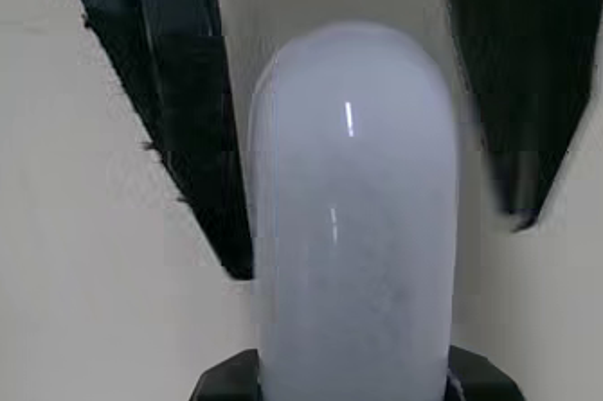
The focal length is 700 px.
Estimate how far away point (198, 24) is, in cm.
7.0
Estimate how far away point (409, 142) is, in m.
0.069
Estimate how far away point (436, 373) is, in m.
0.075
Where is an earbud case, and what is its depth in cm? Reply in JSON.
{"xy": [351, 204], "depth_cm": 6.7}
